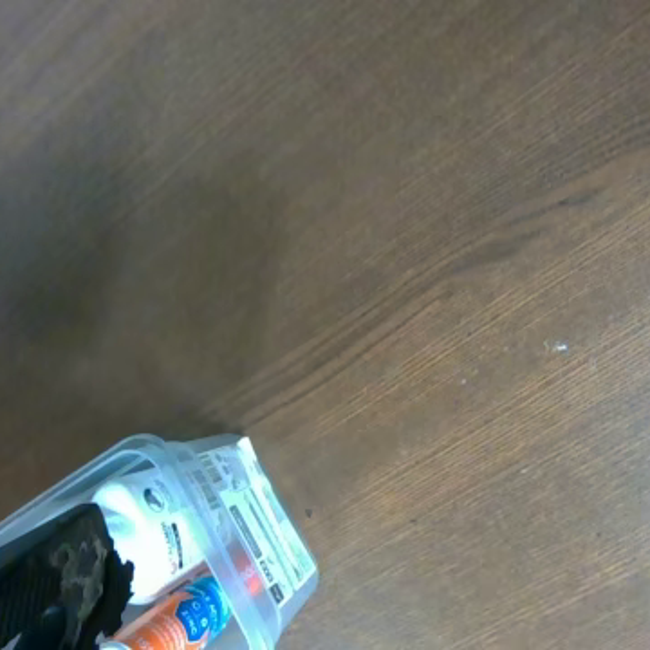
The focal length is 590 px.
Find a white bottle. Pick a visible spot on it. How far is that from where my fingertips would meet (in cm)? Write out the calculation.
Where the fingertips would meet: pixel (389, 538), depth ≈ 9.5 cm
White bottle: pixel (148, 529), depth ≈ 28.7 cm
Forward = object depth - fingertip depth = 28.7 - 9.5 = 19.2 cm
Right of the fingertips ≈ -11.9 cm
Down from the fingertips ≈ 6.7 cm
Distance = √(forward² + right² + down²) = √(19.2² + (-11.9)² + 6.7²) = 23.6 cm
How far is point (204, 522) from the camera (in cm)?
28.1
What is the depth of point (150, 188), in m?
0.403
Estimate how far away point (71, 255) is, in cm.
41.9
